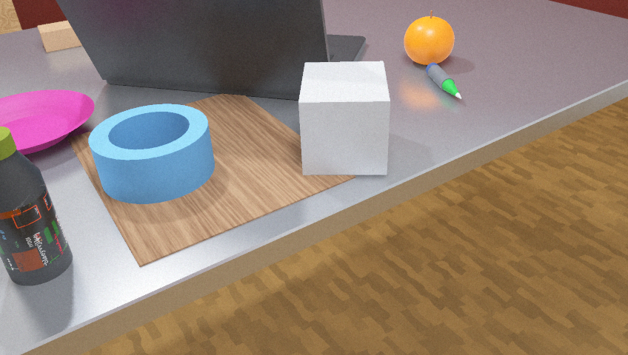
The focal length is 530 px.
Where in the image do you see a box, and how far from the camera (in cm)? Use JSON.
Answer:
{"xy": [344, 118], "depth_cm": 48.0}

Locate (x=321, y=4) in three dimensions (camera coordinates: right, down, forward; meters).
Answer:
(0.008, -0.178, 0.544)

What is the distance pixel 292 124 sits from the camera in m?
0.610

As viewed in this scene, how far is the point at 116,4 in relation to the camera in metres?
0.606

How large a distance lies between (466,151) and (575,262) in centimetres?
141.1

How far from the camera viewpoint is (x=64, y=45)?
2.798 feet

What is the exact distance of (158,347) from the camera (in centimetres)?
150.8

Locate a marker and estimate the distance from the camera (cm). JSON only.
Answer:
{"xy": [442, 79], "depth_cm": 66.3}

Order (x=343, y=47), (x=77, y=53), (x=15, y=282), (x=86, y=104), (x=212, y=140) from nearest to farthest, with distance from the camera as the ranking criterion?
(x=15, y=282) → (x=212, y=140) → (x=86, y=104) → (x=343, y=47) → (x=77, y=53)

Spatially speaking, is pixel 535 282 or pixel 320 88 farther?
pixel 535 282

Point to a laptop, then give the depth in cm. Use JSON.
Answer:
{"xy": [208, 44], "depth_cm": 62.2}

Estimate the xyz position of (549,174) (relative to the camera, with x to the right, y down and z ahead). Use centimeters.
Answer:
(96.4, -1.1, 216.0)

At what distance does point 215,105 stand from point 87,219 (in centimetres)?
23.7

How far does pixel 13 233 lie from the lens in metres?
0.378

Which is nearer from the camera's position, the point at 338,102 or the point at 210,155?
the point at 338,102

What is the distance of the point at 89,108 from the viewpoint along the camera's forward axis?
0.617m

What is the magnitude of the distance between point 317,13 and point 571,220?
1.683 meters

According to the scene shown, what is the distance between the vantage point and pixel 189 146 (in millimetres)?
480

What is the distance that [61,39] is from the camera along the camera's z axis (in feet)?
2.777

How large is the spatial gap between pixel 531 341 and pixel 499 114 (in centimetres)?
109.1
